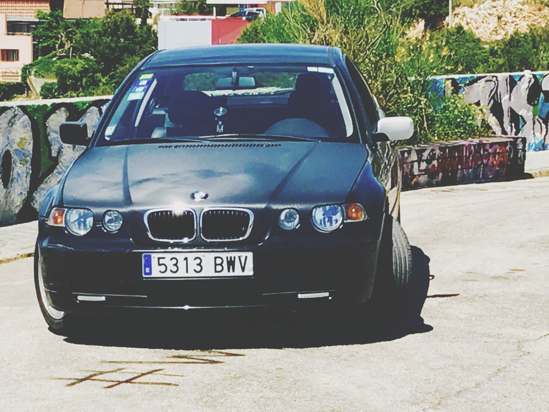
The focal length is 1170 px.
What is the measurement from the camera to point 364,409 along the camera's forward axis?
15.5 feet

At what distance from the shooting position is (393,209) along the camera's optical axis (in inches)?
283

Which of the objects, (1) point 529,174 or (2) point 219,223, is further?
(1) point 529,174

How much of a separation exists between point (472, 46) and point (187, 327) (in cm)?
5320

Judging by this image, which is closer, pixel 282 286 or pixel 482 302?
pixel 282 286

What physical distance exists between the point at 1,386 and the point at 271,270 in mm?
1354

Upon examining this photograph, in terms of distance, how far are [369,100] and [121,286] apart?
2.73 meters

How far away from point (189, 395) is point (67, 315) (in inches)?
58.2

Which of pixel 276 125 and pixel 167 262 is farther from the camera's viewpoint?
pixel 276 125

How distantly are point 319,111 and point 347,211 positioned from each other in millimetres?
1318

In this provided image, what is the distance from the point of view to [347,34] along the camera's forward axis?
1620 cm

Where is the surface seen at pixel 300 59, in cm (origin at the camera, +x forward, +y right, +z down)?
(723, 16, -91)

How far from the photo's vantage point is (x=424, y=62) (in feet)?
52.8

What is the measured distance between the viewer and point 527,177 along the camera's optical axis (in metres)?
16.4

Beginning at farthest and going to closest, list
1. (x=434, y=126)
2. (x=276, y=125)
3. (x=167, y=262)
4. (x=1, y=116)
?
1. (x=434, y=126)
2. (x=1, y=116)
3. (x=276, y=125)
4. (x=167, y=262)

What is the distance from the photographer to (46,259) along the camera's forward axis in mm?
5855

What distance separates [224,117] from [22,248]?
366 cm

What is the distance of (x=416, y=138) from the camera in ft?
52.6

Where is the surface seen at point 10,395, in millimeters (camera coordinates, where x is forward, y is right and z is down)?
(5062, -1142, 819)

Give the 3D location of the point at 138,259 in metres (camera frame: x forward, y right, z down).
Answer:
(5.61, -0.65, 0.26)

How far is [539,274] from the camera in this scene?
7977 mm

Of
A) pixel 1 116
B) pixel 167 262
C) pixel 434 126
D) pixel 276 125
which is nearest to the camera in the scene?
pixel 167 262

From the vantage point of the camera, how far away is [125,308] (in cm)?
572
